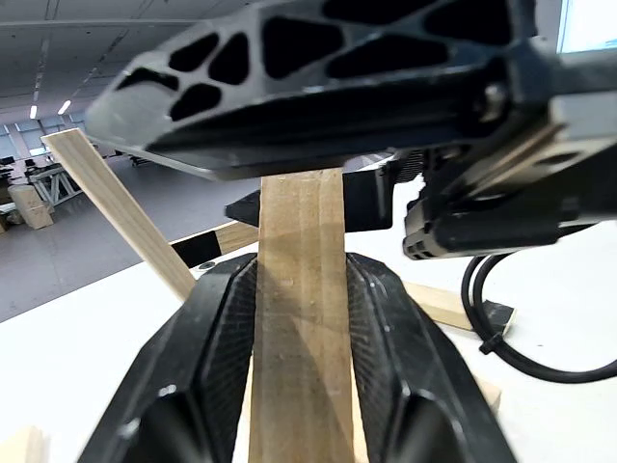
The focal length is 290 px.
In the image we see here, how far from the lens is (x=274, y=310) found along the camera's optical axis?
0.093 metres

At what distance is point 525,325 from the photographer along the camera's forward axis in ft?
0.974

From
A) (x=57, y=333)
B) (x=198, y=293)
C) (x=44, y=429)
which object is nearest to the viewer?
(x=198, y=293)

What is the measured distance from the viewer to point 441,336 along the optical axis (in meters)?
0.070

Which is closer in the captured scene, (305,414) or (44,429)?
(305,414)

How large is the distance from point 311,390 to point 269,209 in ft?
0.200

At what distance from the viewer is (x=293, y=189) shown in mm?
107

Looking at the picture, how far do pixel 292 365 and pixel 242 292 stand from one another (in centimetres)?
2.6

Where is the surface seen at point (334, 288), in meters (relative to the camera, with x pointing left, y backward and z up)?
(-0.008, -0.093, -0.013)

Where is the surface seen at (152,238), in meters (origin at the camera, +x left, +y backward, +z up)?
(0.122, -0.229, 0.007)

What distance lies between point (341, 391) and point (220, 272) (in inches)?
1.97

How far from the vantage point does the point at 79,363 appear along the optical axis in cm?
35.8

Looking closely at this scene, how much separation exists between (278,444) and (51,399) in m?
0.369

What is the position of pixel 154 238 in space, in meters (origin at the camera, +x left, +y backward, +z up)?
(0.121, -0.230, 0.007)

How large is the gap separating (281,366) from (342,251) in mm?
41

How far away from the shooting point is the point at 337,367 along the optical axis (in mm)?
86

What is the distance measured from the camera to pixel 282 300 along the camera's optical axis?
9.3 cm

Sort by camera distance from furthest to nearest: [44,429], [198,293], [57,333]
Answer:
[57,333] → [44,429] → [198,293]

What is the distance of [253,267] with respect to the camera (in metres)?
0.096

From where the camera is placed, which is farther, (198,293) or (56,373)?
(56,373)

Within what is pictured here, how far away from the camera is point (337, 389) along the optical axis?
0.085m

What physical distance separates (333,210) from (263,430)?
72 mm

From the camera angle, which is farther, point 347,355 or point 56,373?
point 56,373
